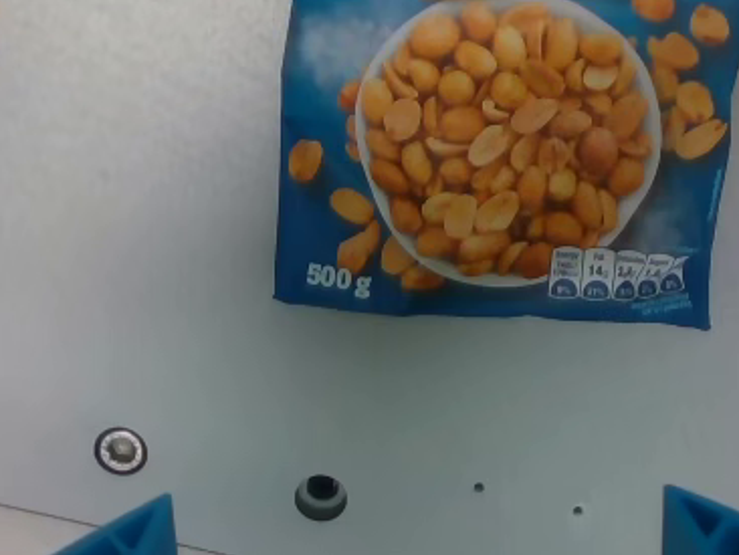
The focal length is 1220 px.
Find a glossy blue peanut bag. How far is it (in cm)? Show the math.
Position in the image: (507, 134)
Opposite edges: (283, 117), (729, 133)
Size in the image = sqrt((729 - 283)^2 + (133 - 117)^2) = 446 px
Physical size ≈ 12.9 cm
Depth = focal length * physical size / size in the image = 1220 * 12.9 / 446 = 35.3 cm
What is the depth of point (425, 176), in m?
0.362
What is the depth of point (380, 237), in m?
0.372
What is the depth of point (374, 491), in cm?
42.8
